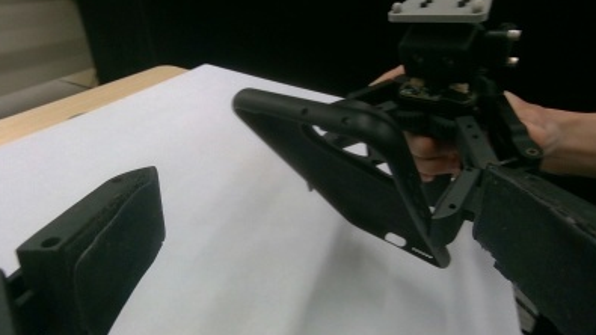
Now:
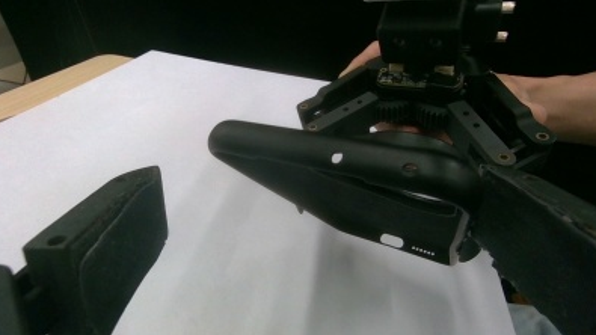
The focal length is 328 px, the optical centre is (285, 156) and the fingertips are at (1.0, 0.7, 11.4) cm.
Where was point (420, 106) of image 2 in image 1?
[432, 117]
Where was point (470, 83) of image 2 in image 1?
[484, 104]
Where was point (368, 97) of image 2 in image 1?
[388, 105]
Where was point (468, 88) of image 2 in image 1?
[482, 107]
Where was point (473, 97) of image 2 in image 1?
[486, 117]
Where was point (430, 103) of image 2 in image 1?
[442, 115]
